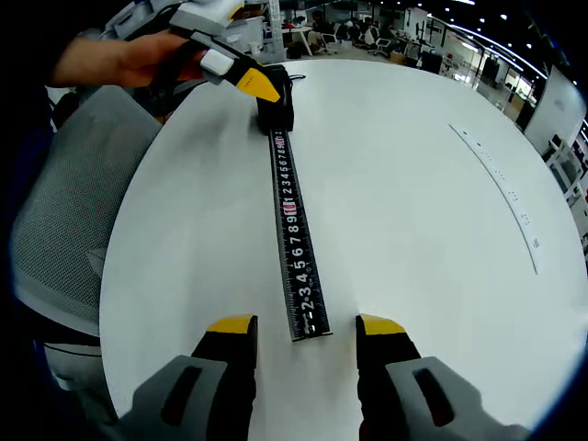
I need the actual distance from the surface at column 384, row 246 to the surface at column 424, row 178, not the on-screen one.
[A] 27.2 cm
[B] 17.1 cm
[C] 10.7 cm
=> [C] 10.7 cm
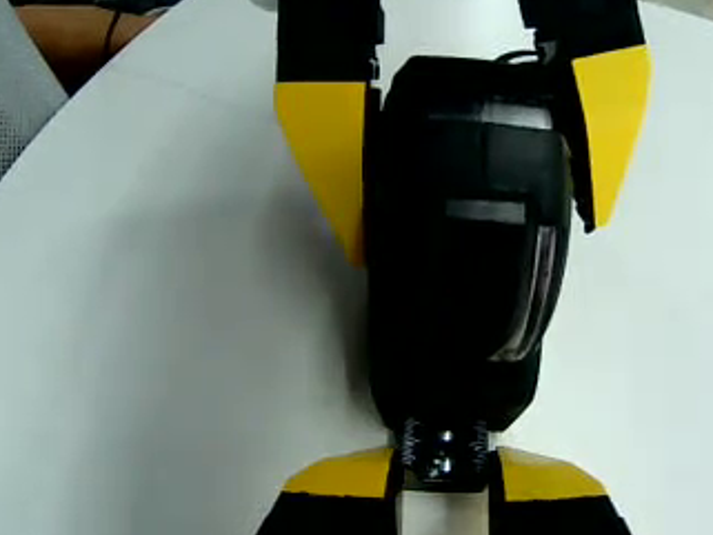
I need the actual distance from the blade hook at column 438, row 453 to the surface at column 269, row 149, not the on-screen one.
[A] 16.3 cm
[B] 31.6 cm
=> [A] 16.3 cm
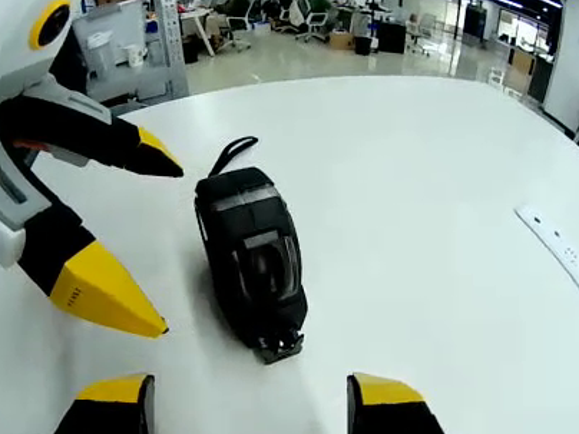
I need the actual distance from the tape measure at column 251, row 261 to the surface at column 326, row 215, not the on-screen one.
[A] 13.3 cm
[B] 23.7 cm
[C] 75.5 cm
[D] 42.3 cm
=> [A] 13.3 cm
